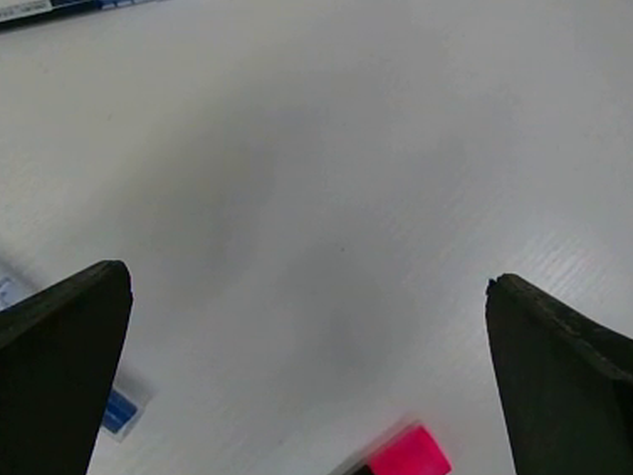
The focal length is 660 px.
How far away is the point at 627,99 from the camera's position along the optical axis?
362 mm

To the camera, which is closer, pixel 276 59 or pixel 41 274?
pixel 41 274

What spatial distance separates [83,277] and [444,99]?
0.242 metres

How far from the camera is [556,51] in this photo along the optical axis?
35.2 cm

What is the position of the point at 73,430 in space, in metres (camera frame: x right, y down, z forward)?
(-0.045, 0.036, 0.124)

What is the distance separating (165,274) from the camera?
0.298 meters

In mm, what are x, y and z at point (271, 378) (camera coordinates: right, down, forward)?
(-21, 65, 307)

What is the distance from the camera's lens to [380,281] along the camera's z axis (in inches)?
12.65

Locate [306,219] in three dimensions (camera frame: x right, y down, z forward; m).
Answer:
(-0.005, -0.009, 0.314)

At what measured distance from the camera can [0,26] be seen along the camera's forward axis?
282 mm

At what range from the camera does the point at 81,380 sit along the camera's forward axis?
127mm

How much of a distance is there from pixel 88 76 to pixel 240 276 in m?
0.113

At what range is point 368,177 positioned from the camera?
0.323 m

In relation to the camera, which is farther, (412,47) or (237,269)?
(412,47)

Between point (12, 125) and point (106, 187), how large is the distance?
0.156 feet

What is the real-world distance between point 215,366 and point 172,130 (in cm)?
10.9

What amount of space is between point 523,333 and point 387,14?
0.247m

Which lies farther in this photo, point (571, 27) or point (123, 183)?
point (571, 27)

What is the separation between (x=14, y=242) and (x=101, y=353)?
170 mm

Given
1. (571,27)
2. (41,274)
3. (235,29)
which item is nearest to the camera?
(41,274)

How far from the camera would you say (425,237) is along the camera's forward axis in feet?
1.077

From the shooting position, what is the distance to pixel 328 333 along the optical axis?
31.4cm

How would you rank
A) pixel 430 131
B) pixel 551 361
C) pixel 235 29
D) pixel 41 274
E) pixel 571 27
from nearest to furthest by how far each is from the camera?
pixel 551 361, pixel 41 274, pixel 235 29, pixel 430 131, pixel 571 27
